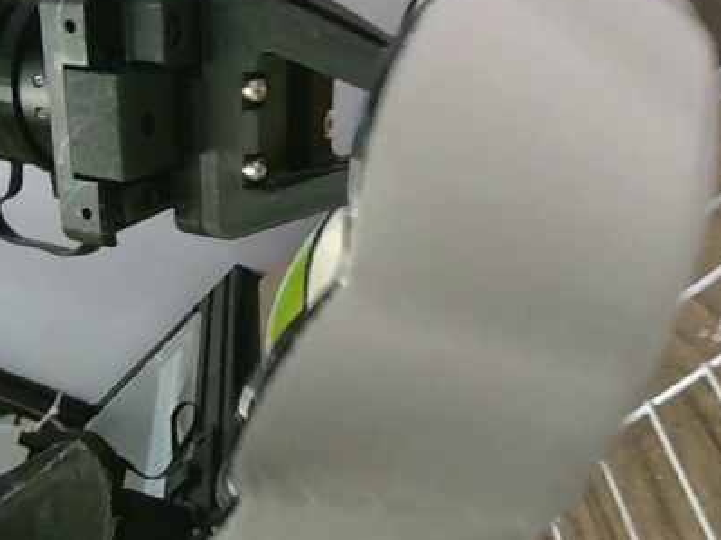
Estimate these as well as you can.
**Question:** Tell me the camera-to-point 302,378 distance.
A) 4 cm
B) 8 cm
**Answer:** B

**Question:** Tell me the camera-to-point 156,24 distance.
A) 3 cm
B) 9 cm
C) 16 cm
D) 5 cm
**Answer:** C

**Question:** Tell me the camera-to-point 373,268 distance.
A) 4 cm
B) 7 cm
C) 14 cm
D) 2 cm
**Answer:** B

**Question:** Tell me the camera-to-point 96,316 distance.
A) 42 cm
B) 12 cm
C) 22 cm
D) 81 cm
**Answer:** D

